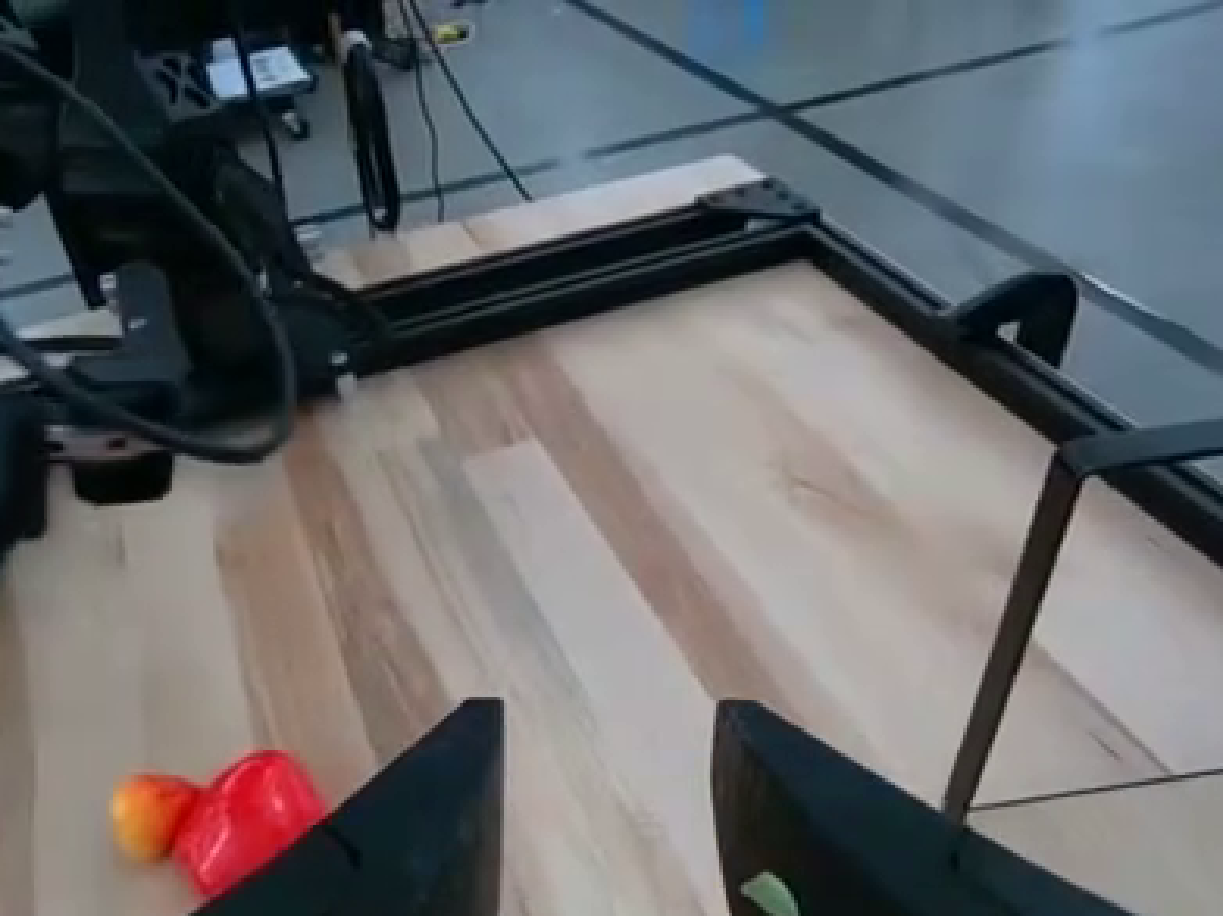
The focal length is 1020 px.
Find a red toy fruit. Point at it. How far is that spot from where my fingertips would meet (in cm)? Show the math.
Where the fingertips would meet: pixel (613, 740), depth ≈ 10.9 cm
Red toy fruit: pixel (258, 808), depth ≈ 35.7 cm
Ahead = object depth - fingertip depth = 35.7 - 10.9 = 24.8 cm
Right of the fingertips ≈ -10.1 cm
Down from the fingertips ≈ 6.6 cm
Total distance = √(ahead² + right² + down²) = √(24.8² + (-10.1)² + 6.6²) = 27.6 cm
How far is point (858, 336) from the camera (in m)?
0.587
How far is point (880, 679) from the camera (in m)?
0.402
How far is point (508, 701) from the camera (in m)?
0.412
